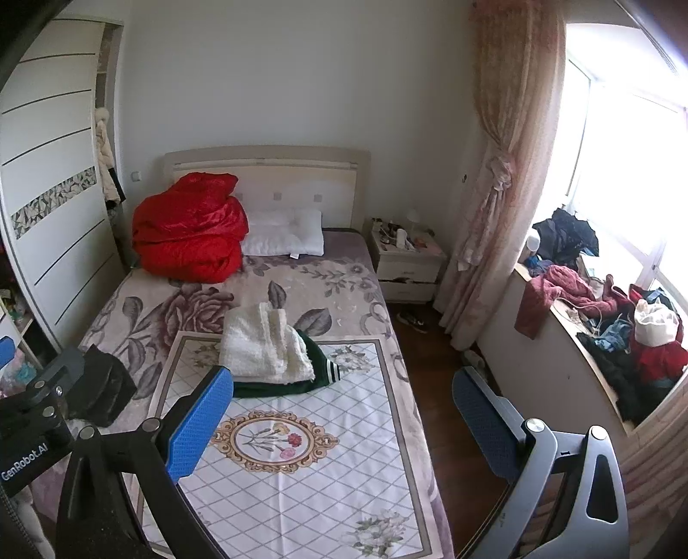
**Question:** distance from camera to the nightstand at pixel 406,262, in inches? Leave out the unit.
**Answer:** 85.3

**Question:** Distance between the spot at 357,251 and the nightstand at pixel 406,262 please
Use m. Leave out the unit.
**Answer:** 0.445

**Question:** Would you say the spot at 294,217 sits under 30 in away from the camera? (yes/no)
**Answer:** No.

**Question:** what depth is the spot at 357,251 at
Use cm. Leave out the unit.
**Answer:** 201.5

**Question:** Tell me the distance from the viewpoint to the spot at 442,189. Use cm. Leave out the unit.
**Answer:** 228.4

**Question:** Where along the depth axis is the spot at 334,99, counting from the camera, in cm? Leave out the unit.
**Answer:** 170.4

